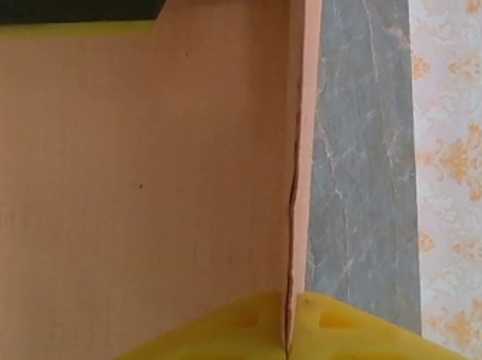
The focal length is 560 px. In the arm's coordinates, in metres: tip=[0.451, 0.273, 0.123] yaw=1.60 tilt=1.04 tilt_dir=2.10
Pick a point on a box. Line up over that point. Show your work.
Box: at (46, 200)
Spot straight below the gripper: (19, 243)
Error right in the picture: about 0.004 m
Error up in the picture: about 0.011 m
Picture right, in the arm's axes = (cos(yaw), sin(yaw)) = (cos(1.60), sin(1.60)) = (-0.029, 1.000)
Picture up, in the arm's axes = (-sin(yaw), cos(yaw)) = (-1.000, -0.029)
Move = error right * picture right + error up * picture up = 0.004 * (-0.029, 1.000) + 0.011 * (-1.000, -0.029) = (-0.011, 0.004) m
Goal = tip + move = (0.451, 0.273) + (-0.011, 0.004) = (0.440, 0.277) m
Distance to move = sqrt((-0.011)^2 + 0.004^2) = 0.012 m
Lined up to begin with (within 0.02 m)? 0.012 < 0.02, so yes
